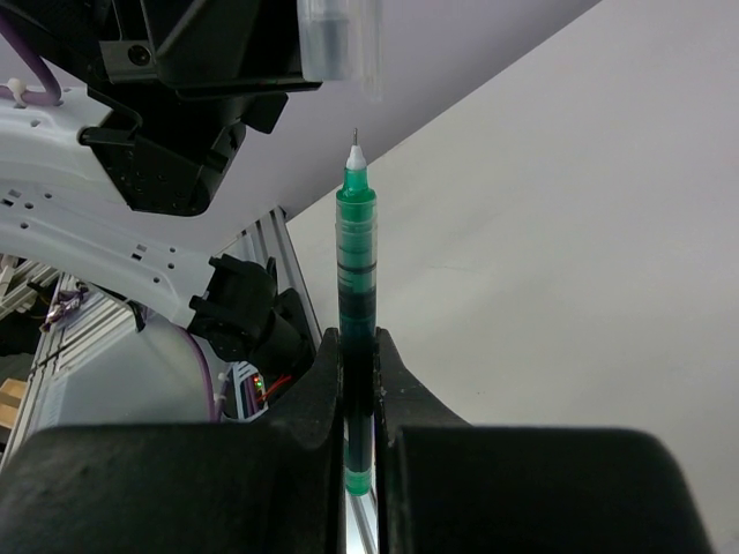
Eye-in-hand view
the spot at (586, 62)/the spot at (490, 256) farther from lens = The spot at (586, 62)
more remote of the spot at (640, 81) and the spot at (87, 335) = The spot at (87, 335)
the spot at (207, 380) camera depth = 56 cm
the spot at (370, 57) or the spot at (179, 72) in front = The spot at (370, 57)
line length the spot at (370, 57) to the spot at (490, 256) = 42 cm
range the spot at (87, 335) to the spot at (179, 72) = 85 cm
